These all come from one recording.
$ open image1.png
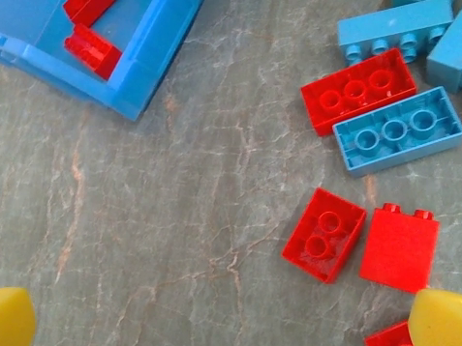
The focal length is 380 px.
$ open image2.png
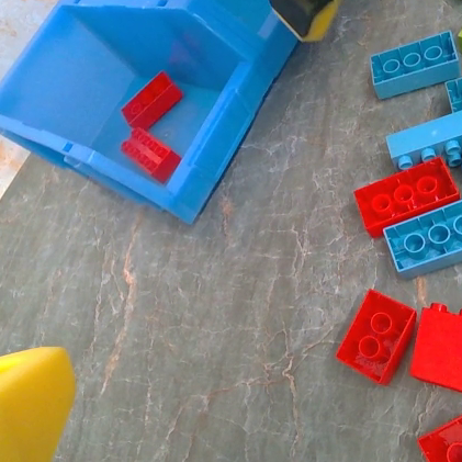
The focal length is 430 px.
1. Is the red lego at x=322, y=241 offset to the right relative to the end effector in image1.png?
yes
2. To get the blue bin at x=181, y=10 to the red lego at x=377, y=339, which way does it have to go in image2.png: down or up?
down
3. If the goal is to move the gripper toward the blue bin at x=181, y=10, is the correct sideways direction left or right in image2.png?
left
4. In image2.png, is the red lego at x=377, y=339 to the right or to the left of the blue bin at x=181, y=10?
right
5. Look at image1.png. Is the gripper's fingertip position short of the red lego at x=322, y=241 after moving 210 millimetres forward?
no
